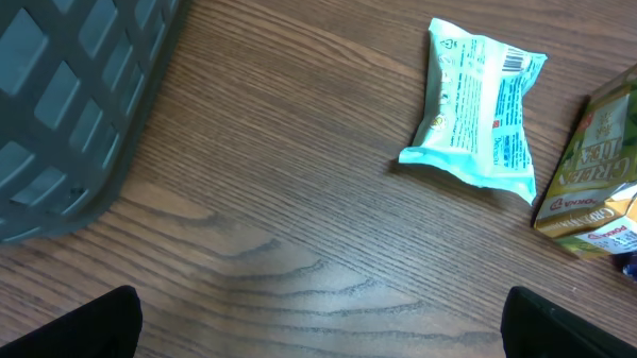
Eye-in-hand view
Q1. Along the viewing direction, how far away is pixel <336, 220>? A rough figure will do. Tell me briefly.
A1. From where the picture was taken, pixel <336, 220> is about 8in away.

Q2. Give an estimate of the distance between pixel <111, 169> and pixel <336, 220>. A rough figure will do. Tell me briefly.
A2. From pixel <111, 169> to pixel <336, 220> it is 5in.

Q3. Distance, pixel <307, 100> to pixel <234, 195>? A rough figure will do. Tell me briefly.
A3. Taking depth into account, pixel <307, 100> and pixel <234, 195> are 3in apart.

